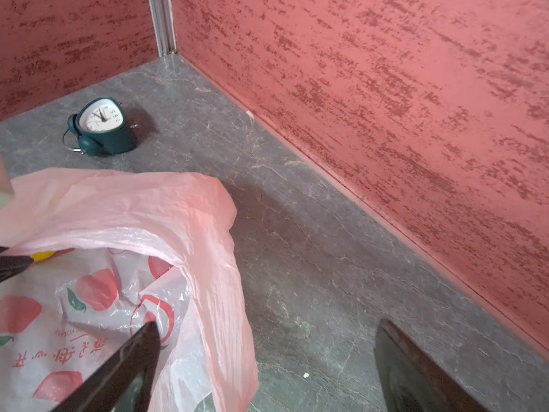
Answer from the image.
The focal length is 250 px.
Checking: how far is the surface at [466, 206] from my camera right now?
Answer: In camera coordinates, the surface at [466, 206] has a depth of 38.9 cm.
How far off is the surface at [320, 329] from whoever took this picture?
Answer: From the lens, the surface at [320, 329] is about 37.6 cm away.
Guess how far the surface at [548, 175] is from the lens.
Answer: The surface at [548, 175] has a depth from the camera of 30.5 cm.
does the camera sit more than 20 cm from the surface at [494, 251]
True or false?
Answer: true
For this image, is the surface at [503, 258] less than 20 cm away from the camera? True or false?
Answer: false
